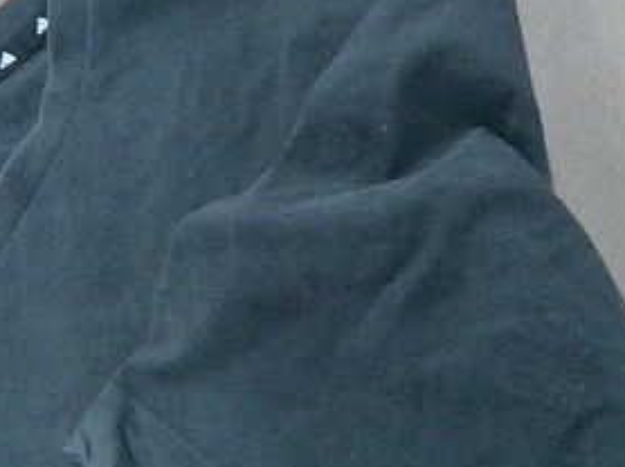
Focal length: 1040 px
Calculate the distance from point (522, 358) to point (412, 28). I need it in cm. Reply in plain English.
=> That's roughly 10.4cm.
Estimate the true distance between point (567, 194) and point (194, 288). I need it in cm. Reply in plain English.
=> Somewhere around 10.9cm.
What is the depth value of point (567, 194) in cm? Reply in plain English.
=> 28.5cm or so.
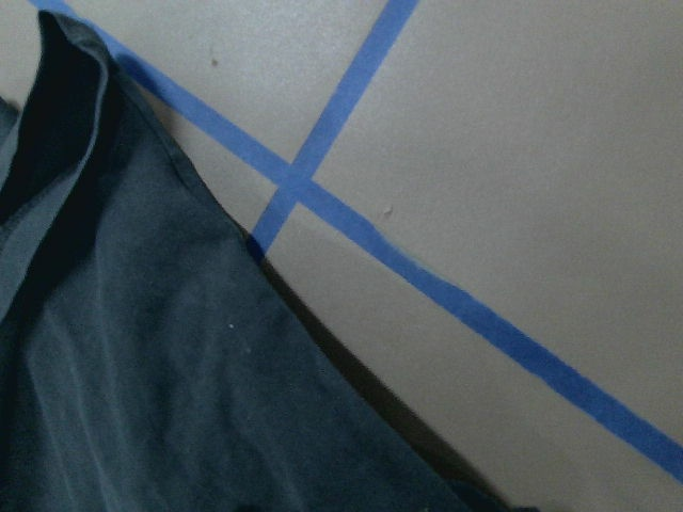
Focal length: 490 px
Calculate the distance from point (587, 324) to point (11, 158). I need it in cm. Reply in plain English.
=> That's roughly 22.8cm.
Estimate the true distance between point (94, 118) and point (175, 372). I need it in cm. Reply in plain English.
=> Somewhere around 10.8cm.
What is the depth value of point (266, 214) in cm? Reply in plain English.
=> 19.7cm or so.
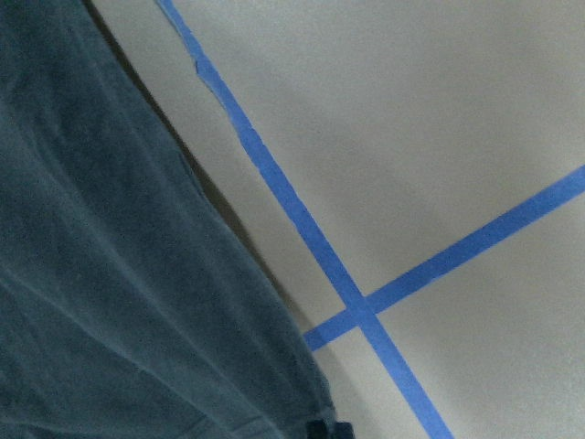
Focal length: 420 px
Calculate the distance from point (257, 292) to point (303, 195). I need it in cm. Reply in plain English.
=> That's roughly 5.2cm.
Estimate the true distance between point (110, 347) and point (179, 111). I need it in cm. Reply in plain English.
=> Somewhere around 12.9cm.
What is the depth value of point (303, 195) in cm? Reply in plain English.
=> 20.7cm or so.
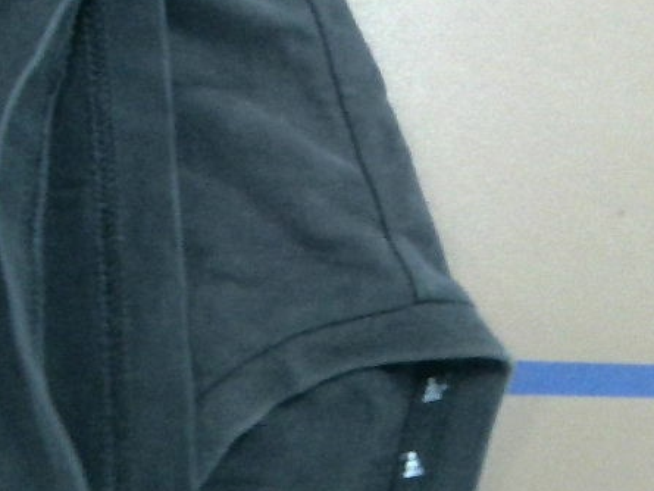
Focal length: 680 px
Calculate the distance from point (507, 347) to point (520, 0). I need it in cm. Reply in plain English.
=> That's roughly 11.2cm.
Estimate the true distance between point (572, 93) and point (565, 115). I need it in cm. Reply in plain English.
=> Somewhere around 0.8cm.
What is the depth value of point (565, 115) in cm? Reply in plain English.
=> 22.0cm or so.
